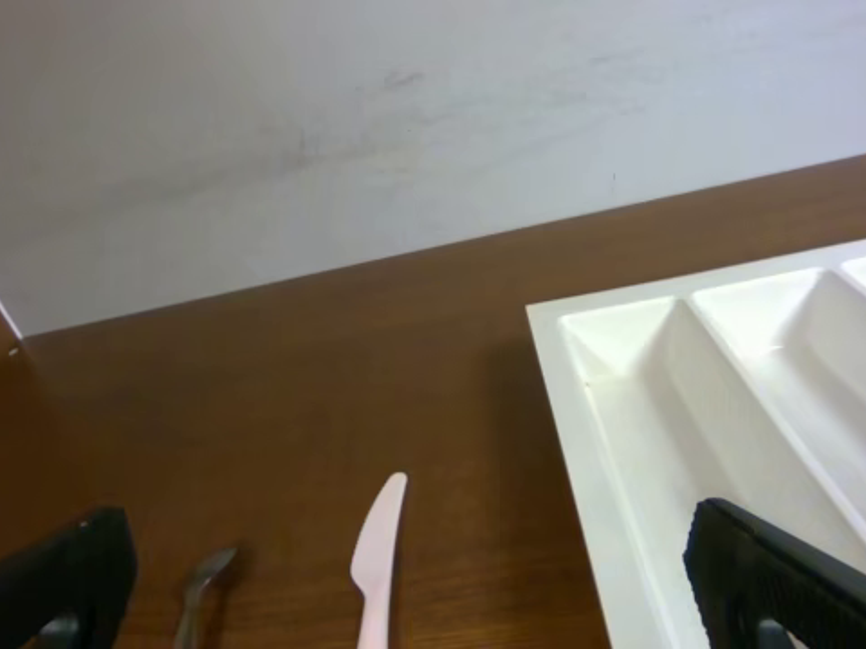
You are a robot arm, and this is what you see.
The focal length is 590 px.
### Which way would a fan aimed from the pale plastic knife at 370,568 at the thin metal utensil at 210,566 push the air, right or left as seen by the camera?
left

### Does dragging the thin metal utensil at 210,566 rightward take it away from the middle of the image?
no

